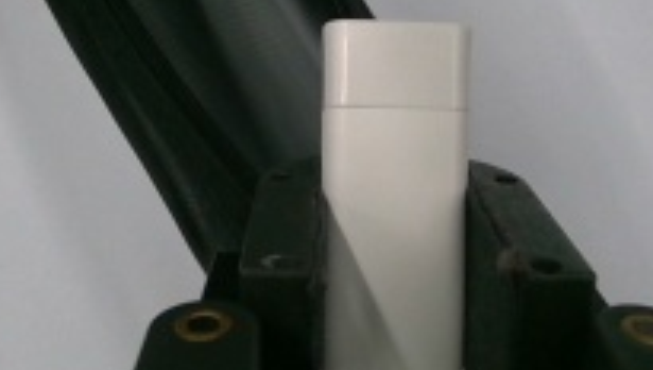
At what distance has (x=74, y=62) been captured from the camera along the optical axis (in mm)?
223

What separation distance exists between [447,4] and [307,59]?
5.1 centimetres

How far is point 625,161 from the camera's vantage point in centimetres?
22.1

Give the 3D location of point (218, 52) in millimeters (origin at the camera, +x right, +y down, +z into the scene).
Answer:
(-35, -43, 224)

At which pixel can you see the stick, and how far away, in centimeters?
(399, 100), 9.2 centimeters

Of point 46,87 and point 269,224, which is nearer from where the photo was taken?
point 269,224

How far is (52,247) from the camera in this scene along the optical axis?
0.692 feet

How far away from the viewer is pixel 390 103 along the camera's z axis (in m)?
0.092

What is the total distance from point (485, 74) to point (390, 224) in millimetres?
147

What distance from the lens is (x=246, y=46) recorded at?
225 mm

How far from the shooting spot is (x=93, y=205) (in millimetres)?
214

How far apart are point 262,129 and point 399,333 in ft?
0.449

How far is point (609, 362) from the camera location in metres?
0.067

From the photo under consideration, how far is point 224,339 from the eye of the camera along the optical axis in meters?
0.069

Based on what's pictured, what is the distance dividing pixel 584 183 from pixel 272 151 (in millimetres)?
99

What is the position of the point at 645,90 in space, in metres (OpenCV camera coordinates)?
(0.104, -0.031, 0.226)

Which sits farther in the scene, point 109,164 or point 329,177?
point 109,164

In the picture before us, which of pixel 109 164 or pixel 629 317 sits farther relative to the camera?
pixel 109 164
